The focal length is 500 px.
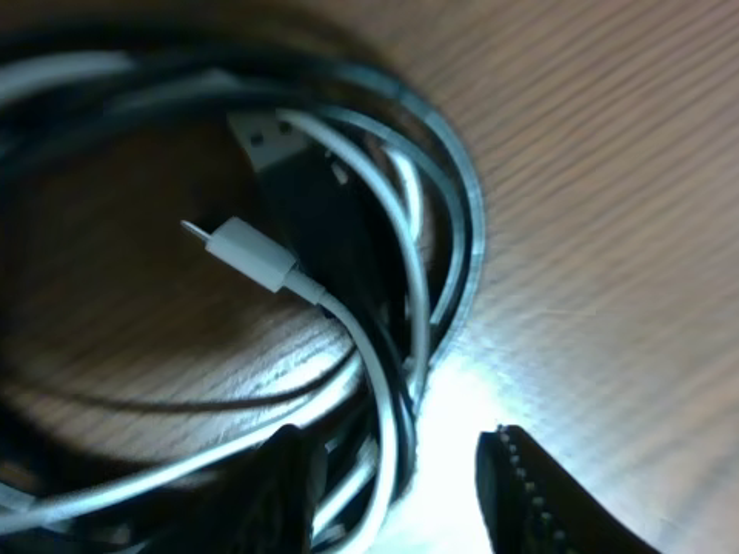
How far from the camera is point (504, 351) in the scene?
132mm

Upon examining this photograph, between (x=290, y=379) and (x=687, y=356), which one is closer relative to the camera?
(x=290, y=379)

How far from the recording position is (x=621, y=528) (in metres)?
0.058

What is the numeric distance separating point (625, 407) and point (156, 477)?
0.130 meters

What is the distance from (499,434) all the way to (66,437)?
0.094m

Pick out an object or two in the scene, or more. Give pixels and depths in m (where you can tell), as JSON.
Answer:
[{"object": "table", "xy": [676, 200], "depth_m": 0.131}, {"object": "white plug", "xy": [253, 251], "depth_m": 0.102}, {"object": "black plug", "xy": [284, 154], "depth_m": 0.098}, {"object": "black cable", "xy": [468, 231]}]

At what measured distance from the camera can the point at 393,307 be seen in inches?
4.51

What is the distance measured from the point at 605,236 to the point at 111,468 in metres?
0.135

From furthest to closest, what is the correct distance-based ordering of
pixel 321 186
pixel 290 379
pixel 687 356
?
1. pixel 687 356
2. pixel 290 379
3. pixel 321 186

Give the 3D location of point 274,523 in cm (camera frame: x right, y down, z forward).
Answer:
(-1.4, 3.6, 7.3)

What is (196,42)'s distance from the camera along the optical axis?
101mm

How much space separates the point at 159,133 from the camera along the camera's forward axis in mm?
104

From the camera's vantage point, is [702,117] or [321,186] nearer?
[321,186]

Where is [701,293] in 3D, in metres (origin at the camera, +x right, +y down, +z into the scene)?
(0.098, 0.005, 0.141)

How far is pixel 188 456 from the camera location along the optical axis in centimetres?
12.1

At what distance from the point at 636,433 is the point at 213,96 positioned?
149 mm

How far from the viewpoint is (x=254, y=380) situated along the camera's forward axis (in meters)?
0.120

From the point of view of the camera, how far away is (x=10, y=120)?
94mm
